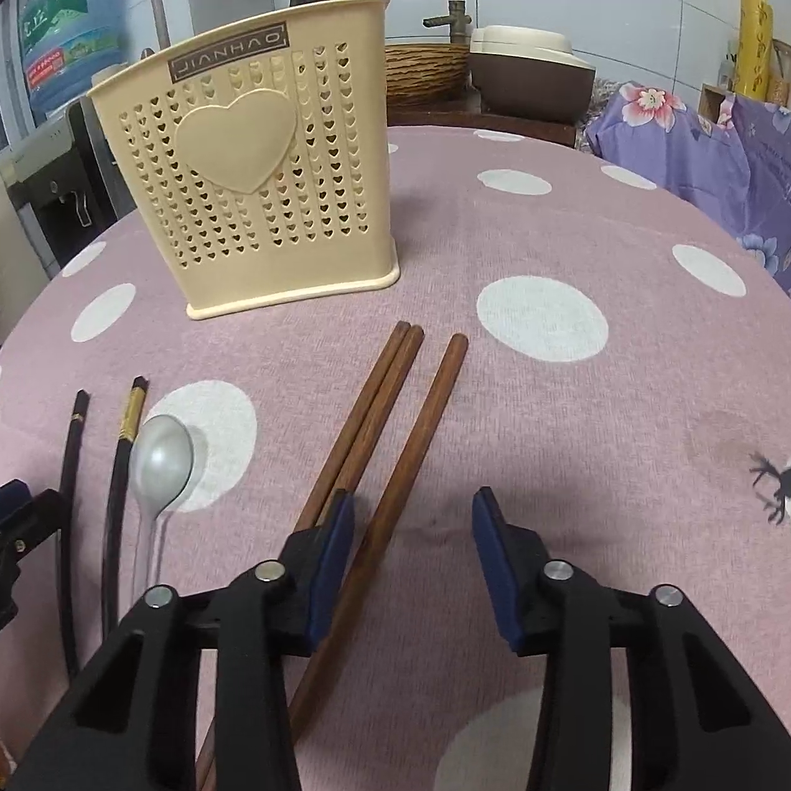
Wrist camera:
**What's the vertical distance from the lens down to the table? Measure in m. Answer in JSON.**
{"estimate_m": 0.126}

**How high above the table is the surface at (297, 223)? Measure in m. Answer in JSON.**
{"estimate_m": 0.047}

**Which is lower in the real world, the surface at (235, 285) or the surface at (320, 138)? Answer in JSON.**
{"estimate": "surface at (235, 285)"}

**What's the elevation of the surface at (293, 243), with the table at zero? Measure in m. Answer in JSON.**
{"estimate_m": 0.036}

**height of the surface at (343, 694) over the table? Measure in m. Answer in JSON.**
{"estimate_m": 0.000}

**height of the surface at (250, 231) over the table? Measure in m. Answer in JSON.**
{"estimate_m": 0.048}

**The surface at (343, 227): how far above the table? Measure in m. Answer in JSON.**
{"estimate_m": 0.040}

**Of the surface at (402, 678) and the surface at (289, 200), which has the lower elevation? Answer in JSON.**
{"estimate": "surface at (402, 678)"}

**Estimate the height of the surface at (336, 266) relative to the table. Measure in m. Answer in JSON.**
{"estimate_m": 0.017}

